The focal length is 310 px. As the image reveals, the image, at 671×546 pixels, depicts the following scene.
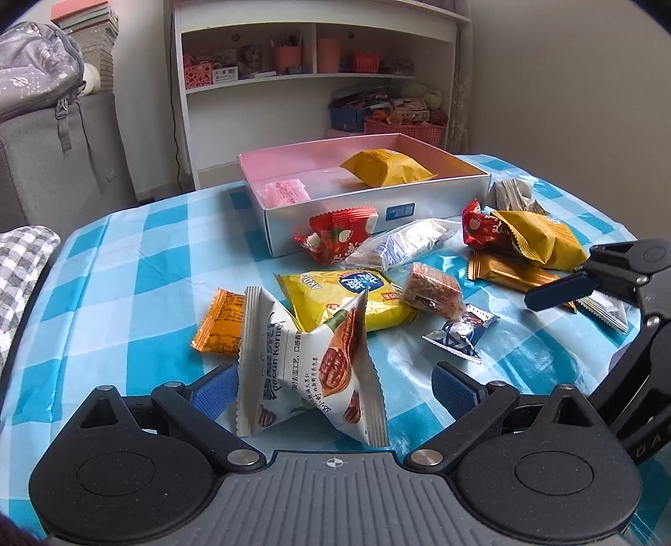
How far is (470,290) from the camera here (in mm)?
228

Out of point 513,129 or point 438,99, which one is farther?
point 438,99

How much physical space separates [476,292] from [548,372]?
0.09 metres

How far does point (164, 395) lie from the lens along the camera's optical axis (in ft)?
0.27

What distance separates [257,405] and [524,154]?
120.5cm

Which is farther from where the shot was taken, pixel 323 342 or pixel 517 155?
pixel 517 155

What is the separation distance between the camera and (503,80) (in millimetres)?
834

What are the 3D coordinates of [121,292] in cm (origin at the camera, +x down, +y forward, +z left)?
(0.1, 22.5, 18.5)

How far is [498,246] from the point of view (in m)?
0.25

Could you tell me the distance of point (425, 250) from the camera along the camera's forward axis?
25.1 cm

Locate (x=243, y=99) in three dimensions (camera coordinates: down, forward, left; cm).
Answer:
(-76.0, 104.0, 37.2)

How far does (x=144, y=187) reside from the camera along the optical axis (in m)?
1.01

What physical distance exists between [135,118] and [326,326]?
1.19 meters

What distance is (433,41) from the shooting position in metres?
0.91

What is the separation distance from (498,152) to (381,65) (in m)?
0.60

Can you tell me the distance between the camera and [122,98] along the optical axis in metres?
0.76

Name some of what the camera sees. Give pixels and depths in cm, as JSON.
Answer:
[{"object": "yellow biscuit packet", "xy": [316, 300], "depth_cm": 18.4}, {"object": "white pecan-kernel packet", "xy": [310, 374], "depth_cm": 12.6}, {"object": "pink packet", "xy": [285, 191], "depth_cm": 30.5}]
